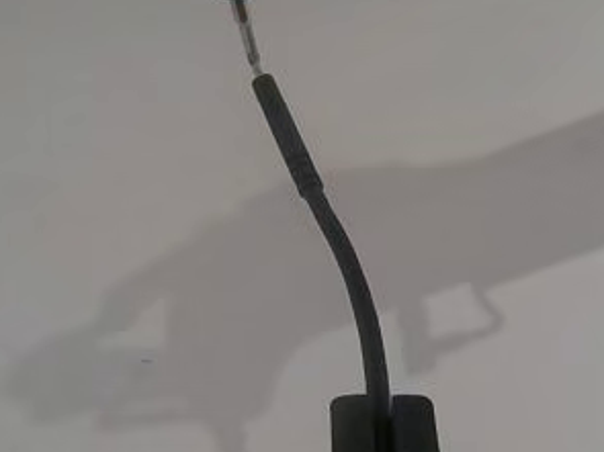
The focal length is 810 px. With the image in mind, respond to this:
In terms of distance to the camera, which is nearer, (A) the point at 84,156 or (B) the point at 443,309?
(B) the point at 443,309

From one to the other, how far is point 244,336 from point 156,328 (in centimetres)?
4.1

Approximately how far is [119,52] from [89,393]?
9.62 inches

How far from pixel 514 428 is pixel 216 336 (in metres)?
0.13

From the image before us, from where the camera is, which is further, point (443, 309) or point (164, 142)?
point (164, 142)

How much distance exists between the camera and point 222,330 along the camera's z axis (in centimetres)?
33.5

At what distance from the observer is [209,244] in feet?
1.22

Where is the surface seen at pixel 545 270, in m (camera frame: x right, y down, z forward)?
(0.096, 0.018, 0.314)

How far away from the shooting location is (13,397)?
33.8cm

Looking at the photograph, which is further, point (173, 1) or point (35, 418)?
point (173, 1)

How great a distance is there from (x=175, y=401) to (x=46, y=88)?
0.25m

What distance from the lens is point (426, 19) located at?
0.44 meters

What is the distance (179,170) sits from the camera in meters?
0.41

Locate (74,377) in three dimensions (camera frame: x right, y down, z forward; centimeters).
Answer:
(-9.5, 6.4, 33.8)

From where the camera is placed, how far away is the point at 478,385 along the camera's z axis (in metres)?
0.29

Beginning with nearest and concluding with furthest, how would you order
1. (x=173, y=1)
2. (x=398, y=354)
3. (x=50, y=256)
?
(x=398, y=354)
(x=50, y=256)
(x=173, y=1)

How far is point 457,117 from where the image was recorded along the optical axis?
0.39 metres

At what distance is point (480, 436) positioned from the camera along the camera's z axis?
275mm

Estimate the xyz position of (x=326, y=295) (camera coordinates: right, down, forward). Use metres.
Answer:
(0.010, 0.029, 0.334)

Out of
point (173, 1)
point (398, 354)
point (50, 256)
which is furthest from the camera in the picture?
point (173, 1)

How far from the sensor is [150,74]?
48.1cm

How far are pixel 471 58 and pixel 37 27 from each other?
0.947ft

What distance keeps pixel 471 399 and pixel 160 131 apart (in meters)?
0.23
